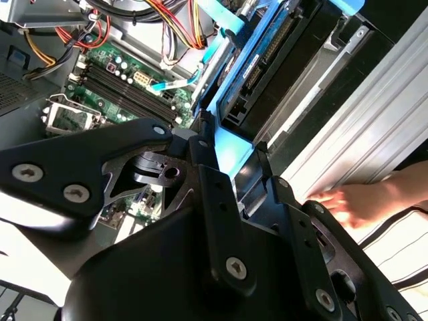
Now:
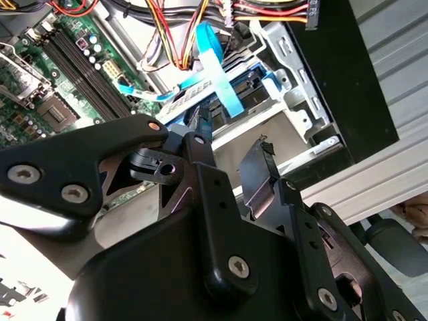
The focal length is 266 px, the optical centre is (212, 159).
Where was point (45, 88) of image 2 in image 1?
[98, 119]
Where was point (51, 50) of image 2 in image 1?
[91, 84]
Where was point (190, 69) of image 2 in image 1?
[206, 46]
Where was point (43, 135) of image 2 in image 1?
hidden
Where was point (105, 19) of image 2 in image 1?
[121, 39]
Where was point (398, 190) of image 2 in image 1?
out of view
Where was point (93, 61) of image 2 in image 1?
[125, 78]
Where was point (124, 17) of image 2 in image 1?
[134, 25]
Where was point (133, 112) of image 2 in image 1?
[173, 107]
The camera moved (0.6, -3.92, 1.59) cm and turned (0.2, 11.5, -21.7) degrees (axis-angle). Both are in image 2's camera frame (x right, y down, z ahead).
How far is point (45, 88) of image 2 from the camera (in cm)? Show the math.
Same point in image 1: (98, 119)
Lens distortion: small
Corrected for the turn = (98, 119) rotated by (-0.2, -11.5, 21.7) degrees = (56, 61)
Disparity in y = 61 - 88 = -27 px
Pixels from centre = 61 - 159 = -98 px
Depth = (focal length · move down - pixels from centre · move ahead) / disparity = (266 · (-3.92) - (-98) · 1.59) / (-27) = (-1042.72 - (-155.82)) / (-27) = -886.9 / (-27) = 32.8 cm
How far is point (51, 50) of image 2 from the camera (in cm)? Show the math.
Same point in image 1: (91, 84)
Lens distortion: small
Corrected for the turn = (91, 84) rotated by (-0.2, -11.5, 21.7) degrees = (63, 23)
Disparity in y = 23 - 50 = -27 px
Pixels from centre = 23 - 159 = -136 px
Depth = (focal length · move down - pixels from centre · move ahead) / disparity = (266 · (-3.92) - (-136) · 1.59) / (-27) = (-1042.72 - (-216.24)) / (-27) = -826.48 / (-27) = 30.6 cm
